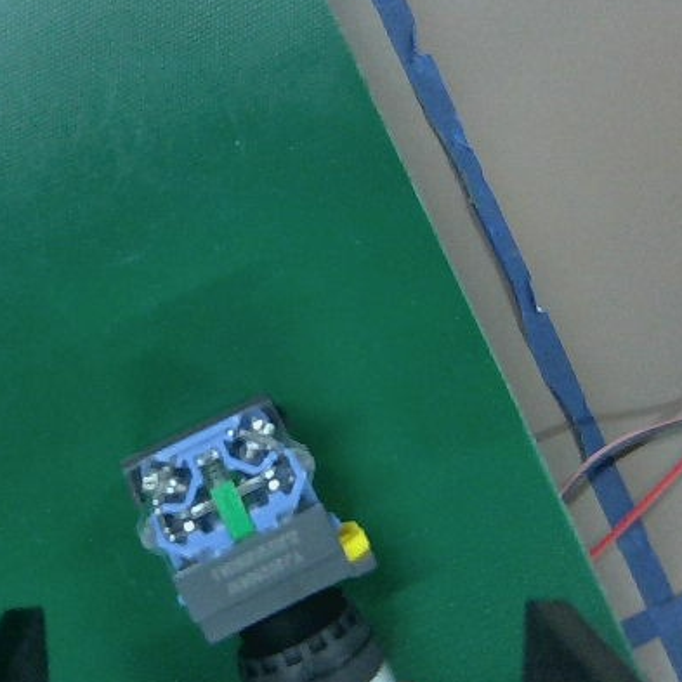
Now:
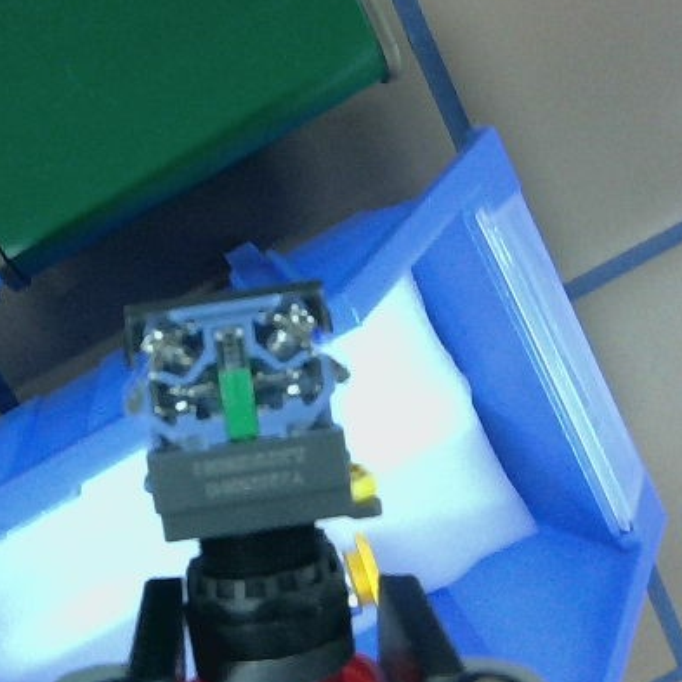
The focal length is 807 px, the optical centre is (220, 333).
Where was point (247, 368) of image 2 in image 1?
moved
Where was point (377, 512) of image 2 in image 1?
moved
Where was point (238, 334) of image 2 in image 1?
moved
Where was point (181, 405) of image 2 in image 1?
moved
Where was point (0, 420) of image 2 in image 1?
out of view
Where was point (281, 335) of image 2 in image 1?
moved
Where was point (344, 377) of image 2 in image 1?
moved
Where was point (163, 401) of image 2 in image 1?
moved
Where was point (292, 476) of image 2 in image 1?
moved
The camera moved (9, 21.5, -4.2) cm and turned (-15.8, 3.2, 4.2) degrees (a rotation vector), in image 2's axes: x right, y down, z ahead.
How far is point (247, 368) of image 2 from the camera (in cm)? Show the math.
Match in image 1: it moved, so can't triangulate
Depth ≈ 14.1 cm
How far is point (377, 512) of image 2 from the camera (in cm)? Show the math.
Match in image 1: it moved, so can't triangulate
Depth ≈ 14.7 cm
